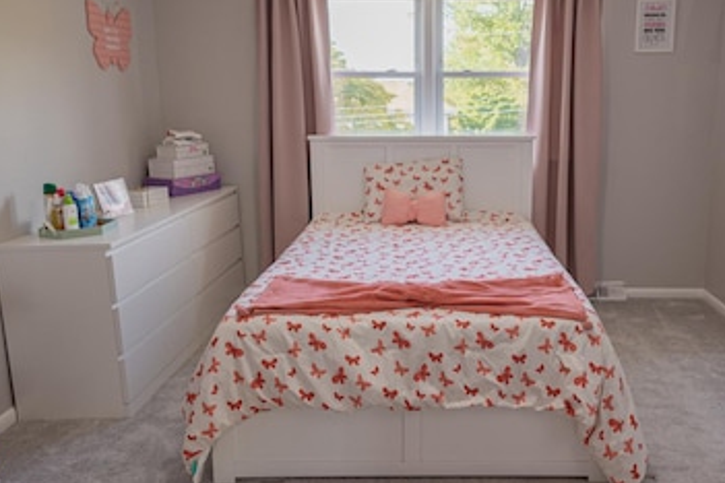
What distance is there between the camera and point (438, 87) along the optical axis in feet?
12.1

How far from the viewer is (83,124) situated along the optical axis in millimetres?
3117

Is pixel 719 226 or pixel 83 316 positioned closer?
pixel 83 316

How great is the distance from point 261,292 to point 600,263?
7.88 feet

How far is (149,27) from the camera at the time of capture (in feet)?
12.1

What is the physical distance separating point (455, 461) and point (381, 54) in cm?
254

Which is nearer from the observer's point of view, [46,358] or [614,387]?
[614,387]

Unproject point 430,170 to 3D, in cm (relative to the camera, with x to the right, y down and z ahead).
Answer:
(43, -44, 350)

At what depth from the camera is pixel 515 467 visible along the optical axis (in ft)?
6.80

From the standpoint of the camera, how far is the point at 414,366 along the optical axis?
1.99m

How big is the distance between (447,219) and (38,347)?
6.68ft

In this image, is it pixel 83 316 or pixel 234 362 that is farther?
pixel 83 316

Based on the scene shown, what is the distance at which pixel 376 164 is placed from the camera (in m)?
3.61

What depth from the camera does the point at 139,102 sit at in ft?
11.9

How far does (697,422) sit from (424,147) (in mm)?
2082

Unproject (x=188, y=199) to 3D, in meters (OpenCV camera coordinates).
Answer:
(-0.96, -0.25, 3.48)

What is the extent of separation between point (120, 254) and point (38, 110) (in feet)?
2.62

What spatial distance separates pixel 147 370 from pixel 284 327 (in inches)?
43.0

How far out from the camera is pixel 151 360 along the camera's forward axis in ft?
9.40

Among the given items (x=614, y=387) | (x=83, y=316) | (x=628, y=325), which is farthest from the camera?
(x=628, y=325)

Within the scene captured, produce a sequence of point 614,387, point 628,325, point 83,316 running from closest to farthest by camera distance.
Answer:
point 614,387 → point 83,316 → point 628,325

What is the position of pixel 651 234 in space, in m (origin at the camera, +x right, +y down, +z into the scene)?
(1.89, -0.05, 3.61)

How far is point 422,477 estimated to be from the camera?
2.12 meters
